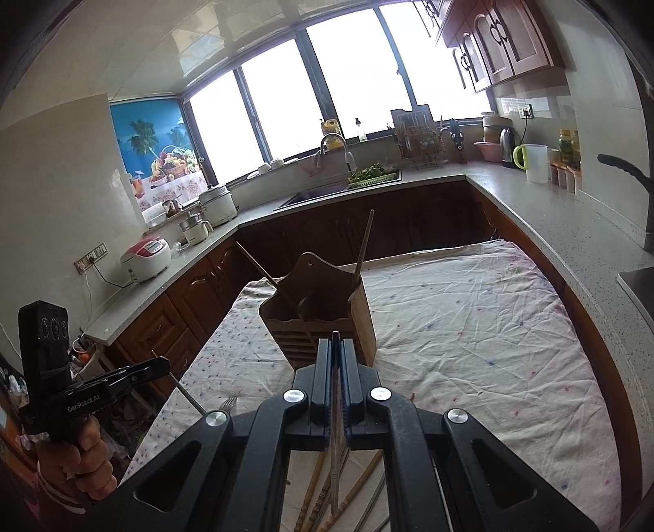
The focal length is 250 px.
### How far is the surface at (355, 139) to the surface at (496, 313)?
172.3 cm

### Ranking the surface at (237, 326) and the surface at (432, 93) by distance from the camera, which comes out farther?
the surface at (432, 93)

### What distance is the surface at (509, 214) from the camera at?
60.0 cm

